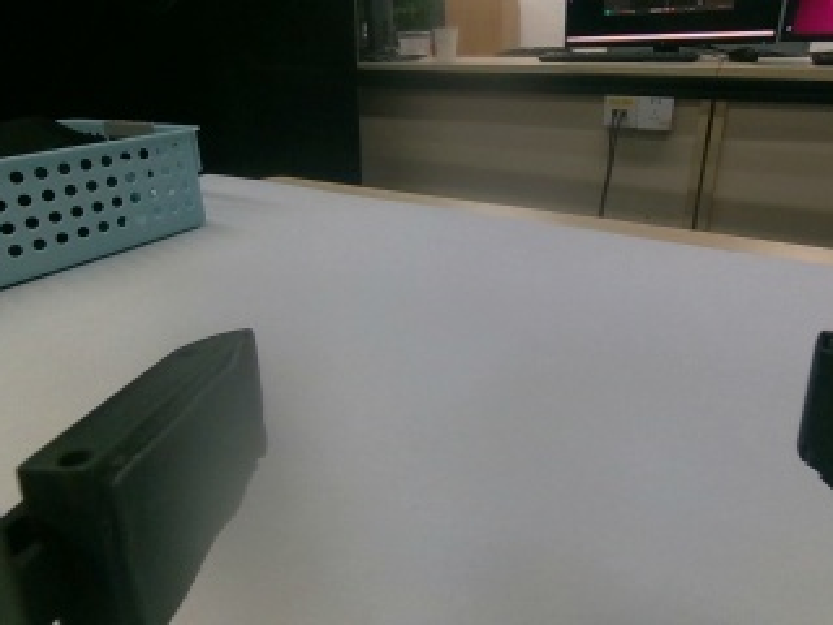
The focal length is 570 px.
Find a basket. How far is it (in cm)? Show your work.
Position in the image: (42, 212)
Endpoints: (41, 152), (76, 264)
Size in pixels = √((76 − 41)² + (264 − 152)²) = 117 px
Actual size ≈ 8.0 cm
Distance from the camera = focal length × actual size ÷ size in pixels = 570 × 8.0 ÷ 117 = 39.0 cm
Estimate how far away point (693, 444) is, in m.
0.230
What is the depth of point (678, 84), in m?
1.347
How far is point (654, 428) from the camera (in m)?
0.240
